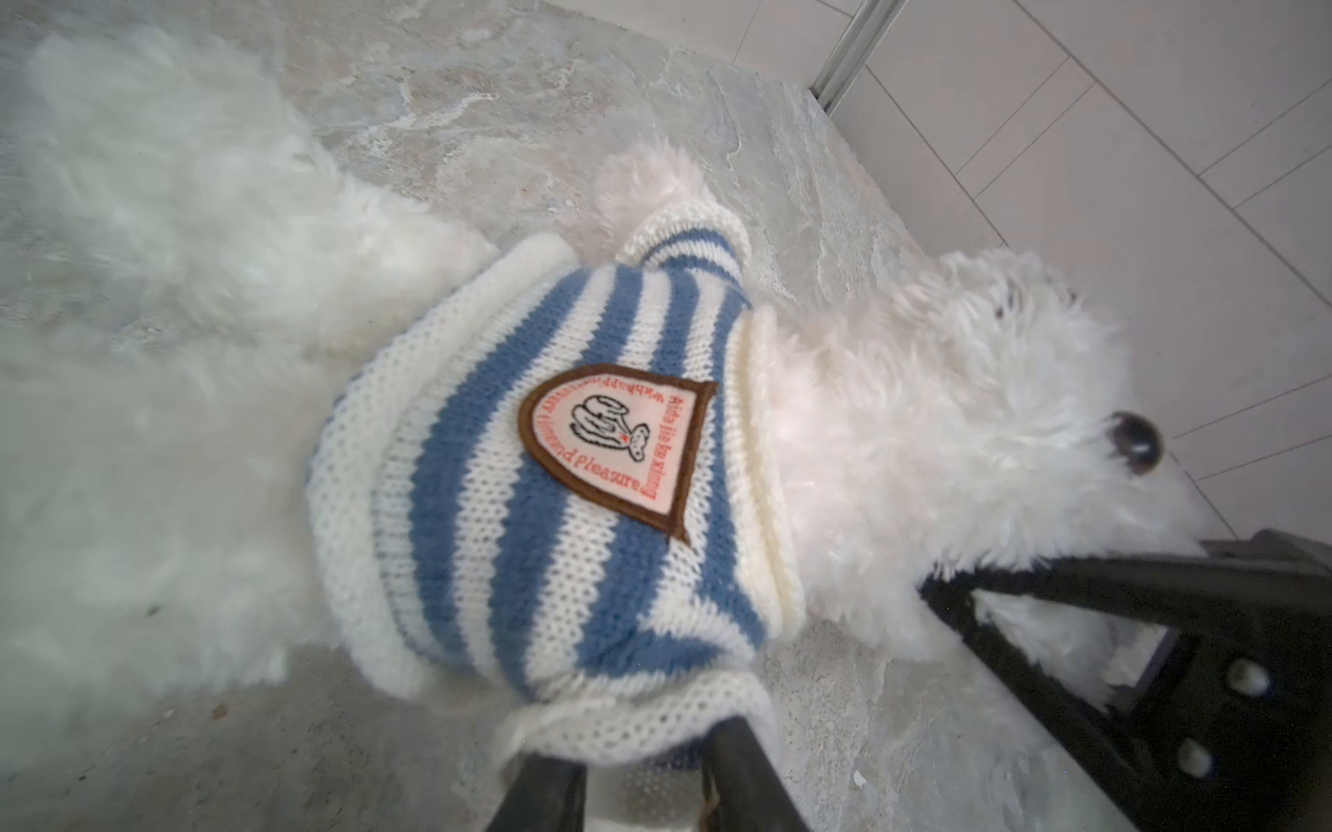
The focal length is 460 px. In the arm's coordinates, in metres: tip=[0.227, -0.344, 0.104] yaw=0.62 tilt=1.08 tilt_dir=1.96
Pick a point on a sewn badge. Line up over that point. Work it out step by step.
Sewn badge: at (608, 423)
Spot straight below the gripper: (638, 712)
Gap right in the image ≈ -0.018 m
Gap up in the image ≈ 0.044 m
Image right, in the arm's axes = (cos(yaw), sin(yaw)) = (cos(0.62), sin(0.62)) = (0.814, 0.581)
Image up, in the arm's axes = (-sin(yaw), cos(yaw)) = (-0.581, 0.814)
Move = gap right × image right + gap up × image up = -0.018 × (0.814, 0.581) + 0.044 × (-0.581, 0.814) = (-0.040, 0.025) m
Goal = tip + move = (0.227, -0.344) + (-0.040, 0.025) = (0.187, -0.319) m
Length of the move = √((-0.040)² + 0.025²) = 0.047 m
Lined up to begin with (within 0.02 m)? 0.047 ≥ 0.02, so no
